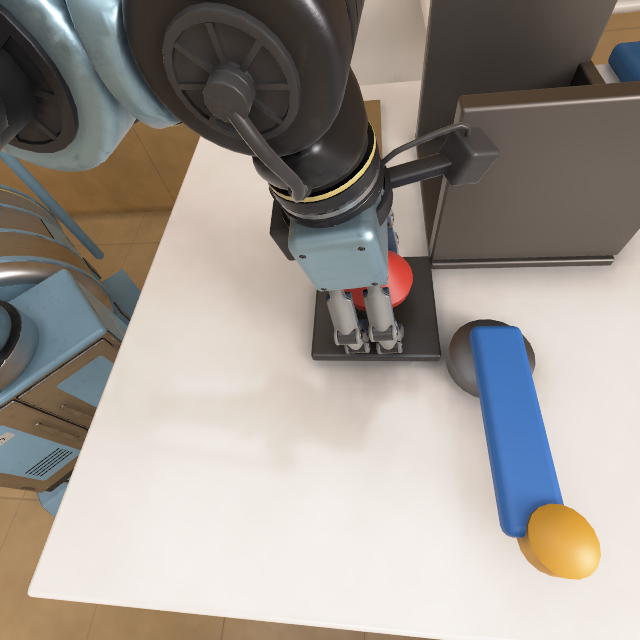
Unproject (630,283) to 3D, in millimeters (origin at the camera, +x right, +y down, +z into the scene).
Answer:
(304, -36, 364)

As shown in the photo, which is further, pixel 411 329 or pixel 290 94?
pixel 411 329

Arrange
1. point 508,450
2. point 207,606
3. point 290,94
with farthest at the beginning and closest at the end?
point 207,606 > point 508,450 > point 290,94

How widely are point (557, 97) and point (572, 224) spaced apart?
129mm

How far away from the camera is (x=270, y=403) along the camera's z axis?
1.125ft

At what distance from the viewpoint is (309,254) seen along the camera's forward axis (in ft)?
0.707

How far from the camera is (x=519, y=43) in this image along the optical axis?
0.401 m

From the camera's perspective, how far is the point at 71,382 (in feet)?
2.489

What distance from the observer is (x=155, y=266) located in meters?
0.450

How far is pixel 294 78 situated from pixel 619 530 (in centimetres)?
34.8

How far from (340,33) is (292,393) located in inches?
11.05

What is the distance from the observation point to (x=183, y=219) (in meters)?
0.489

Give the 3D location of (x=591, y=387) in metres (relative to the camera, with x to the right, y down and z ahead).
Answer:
(0.232, 0.058, 0.317)

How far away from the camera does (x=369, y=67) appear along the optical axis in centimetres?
97.9

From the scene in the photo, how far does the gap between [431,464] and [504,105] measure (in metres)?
0.271

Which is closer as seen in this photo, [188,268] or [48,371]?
[188,268]

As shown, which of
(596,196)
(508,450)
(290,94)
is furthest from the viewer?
(596,196)

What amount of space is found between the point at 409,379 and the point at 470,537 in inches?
5.03

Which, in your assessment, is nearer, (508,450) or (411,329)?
(508,450)

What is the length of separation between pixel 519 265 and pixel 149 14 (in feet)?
1.242

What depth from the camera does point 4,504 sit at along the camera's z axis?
1.177 metres

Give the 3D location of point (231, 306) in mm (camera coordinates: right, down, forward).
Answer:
(-97, -15, 406)

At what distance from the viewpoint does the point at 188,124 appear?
0.149 m
